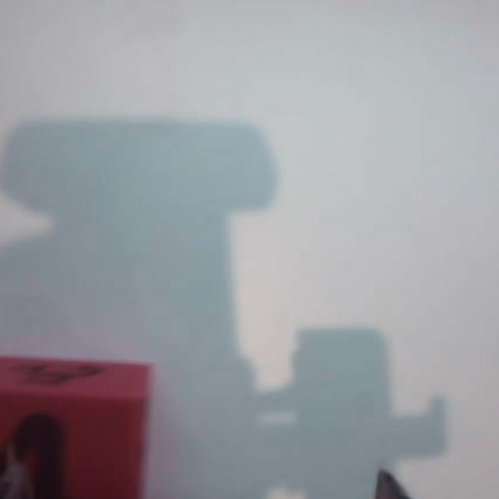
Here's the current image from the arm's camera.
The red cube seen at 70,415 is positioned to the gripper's left.
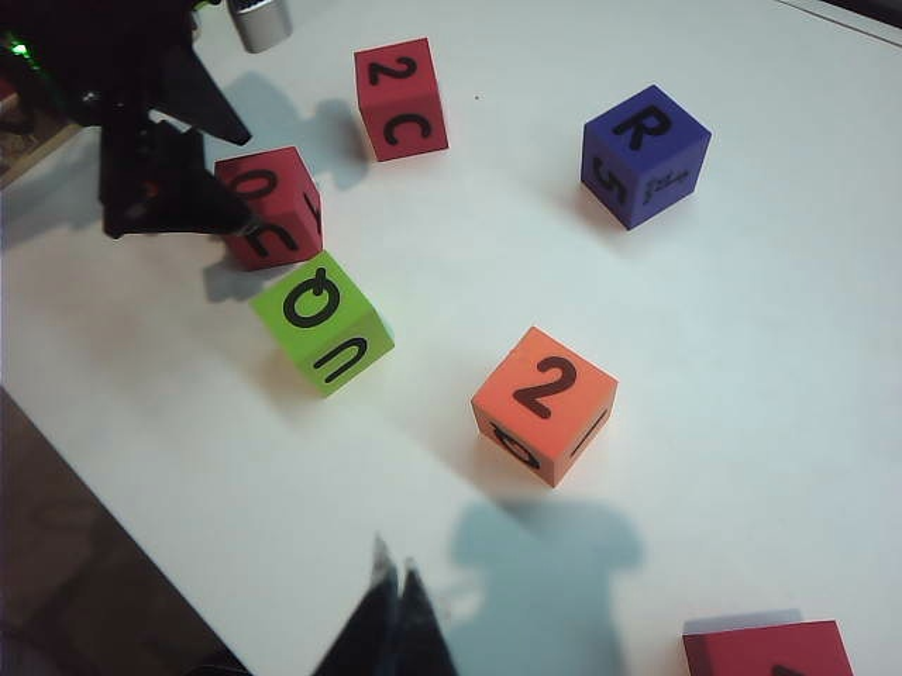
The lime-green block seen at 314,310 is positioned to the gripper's left.
